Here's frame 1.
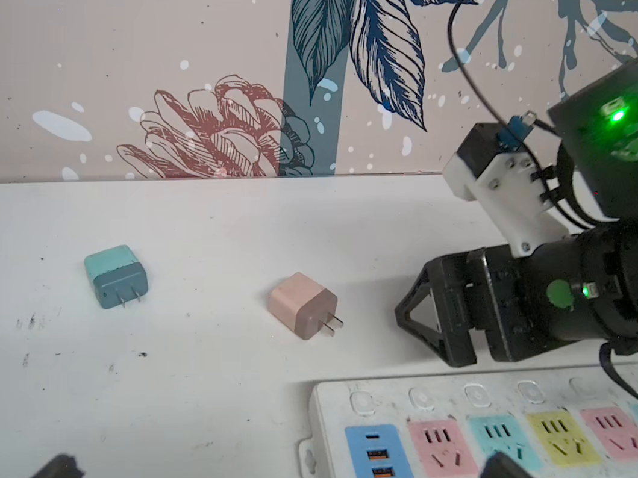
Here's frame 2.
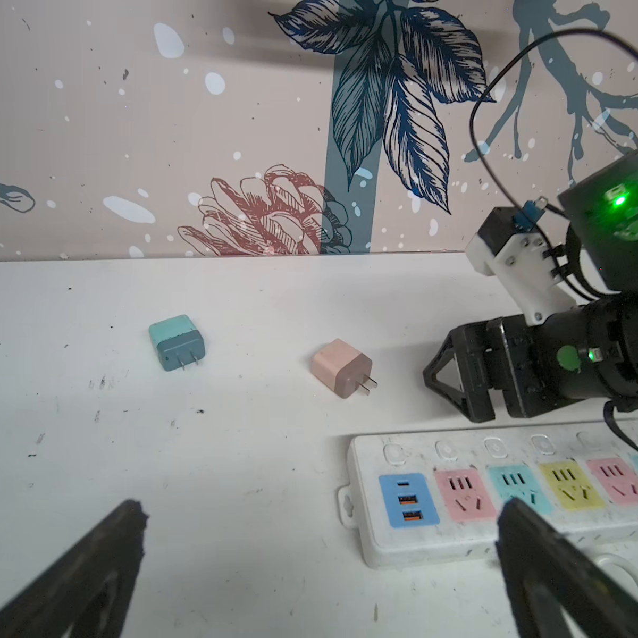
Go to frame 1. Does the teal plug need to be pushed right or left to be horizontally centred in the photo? right
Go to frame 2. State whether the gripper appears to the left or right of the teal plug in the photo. right
